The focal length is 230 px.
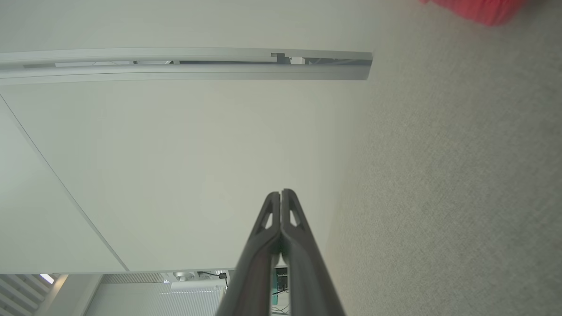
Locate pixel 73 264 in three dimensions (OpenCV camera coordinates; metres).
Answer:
(-0.915, 0.467, 0.956)

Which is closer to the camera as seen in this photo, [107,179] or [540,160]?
[540,160]

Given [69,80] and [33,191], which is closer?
[69,80]

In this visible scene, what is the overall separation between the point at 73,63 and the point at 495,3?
0.816 metres

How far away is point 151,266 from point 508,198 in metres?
1.265

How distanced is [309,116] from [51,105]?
0.732 metres

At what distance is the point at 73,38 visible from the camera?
56.2 centimetres

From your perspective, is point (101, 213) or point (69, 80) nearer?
point (69, 80)

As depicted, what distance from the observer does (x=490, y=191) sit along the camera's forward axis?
0.141m

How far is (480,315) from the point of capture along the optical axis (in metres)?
0.139

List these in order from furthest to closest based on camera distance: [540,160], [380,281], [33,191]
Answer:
[33,191], [380,281], [540,160]

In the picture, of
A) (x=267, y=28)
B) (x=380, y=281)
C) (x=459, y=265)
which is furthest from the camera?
(x=267, y=28)

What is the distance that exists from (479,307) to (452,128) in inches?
4.90

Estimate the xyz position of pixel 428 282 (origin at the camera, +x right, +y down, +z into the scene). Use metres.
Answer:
(0.125, 0.105, 0.187)

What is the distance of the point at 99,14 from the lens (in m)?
0.541

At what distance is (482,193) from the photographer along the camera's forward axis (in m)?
0.146

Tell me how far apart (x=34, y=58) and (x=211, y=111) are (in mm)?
457

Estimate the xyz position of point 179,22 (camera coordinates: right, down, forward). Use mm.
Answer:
(-237, -315, 562)

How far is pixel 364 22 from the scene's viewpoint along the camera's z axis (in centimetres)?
58.1

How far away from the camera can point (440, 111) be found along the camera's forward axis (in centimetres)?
19.1

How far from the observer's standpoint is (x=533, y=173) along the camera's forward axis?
0.118m

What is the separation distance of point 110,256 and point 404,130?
1219 mm

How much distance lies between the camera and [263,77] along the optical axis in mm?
640
